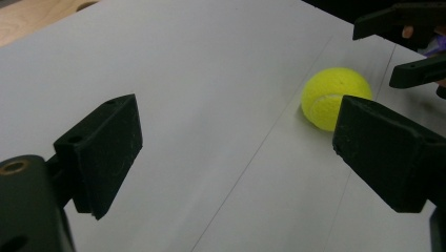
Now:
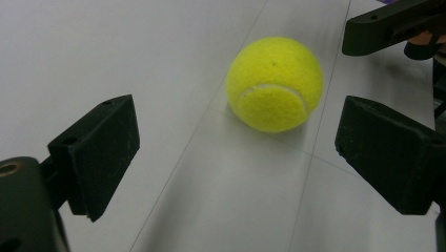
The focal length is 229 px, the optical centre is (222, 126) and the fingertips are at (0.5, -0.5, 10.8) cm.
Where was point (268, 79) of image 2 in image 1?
[336, 91]
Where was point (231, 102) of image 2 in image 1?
[305, 106]
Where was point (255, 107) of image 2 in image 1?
[325, 109]
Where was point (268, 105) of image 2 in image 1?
[335, 108]
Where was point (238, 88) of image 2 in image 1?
[314, 96]
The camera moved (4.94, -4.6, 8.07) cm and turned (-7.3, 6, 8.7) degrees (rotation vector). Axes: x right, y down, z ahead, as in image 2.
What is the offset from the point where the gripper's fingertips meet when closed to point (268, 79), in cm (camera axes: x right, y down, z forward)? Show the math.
In image 1: (336, 91)
Lens distortion: small
Without the rotation = (336, 91) rotated by (7.3, -6, -8.7) degrees = (302, 48)
Shift in x = 302 - 268 = 34 px
Pixels from centre = 302 - 222 = 80 px
Depth = (focal length * move right - pixels from centre * move ahead) / shift = (229 * 4.94 - 80 * 8.07) / 34 = (1131.26 - 645.6) / 34 = 485.66 / 34 = 14.3 cm
Right of the camera = (x - centre x) * depth / focal length = (268 - 222) * 14.3 / 229 = 2.9 cm
Down from the camera = (y - centre y) * depth / focal length = (79 - 126) * 14.3 / 229 = -2.9 cm
From the fingertips = (right, down, depth) - fingertips = (2.9, -2.9, 14.3) - (0.5, -0.5, 10.8) = (2.4, -2.4, 3.5) cm
Would closing now pinch that exact spot? no
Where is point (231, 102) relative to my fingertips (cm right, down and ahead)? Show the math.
In image 1: (305, 106)
Lens distortion: small
Without the rotation = (305, 106) rotated by (7.3, -6, -8.7) degrees = (274, 67)
Shift in x = 274 - 231 = 43 px
Pixels from centre = 274 - 222 = 52 px
Depth = (focal length * move right - pixels from centre * move ahead) / shift = (229 * 4.94 - 52 * 8.07) / 43 = (1131.26 - 419.64) / 43 = 711.62 / 43 = 16.5 cm
Right of the camera = (x - centre x) * depth / focal length = (231 - 222) * 16.5 / 229 = 0.6 cm
Down from the camera = (y - centre y) * depth / focal length = (102 - 126) * 16.5 / 229 = -1.7 cm
From the fingertips = (right, down, depth) - fingertips = (0.6, -1.7, 16.5) - (0.5, -0.5, 10.8) = (0.1, -1.2, 5.7) cm
Would closing now pinch that exact spot? no
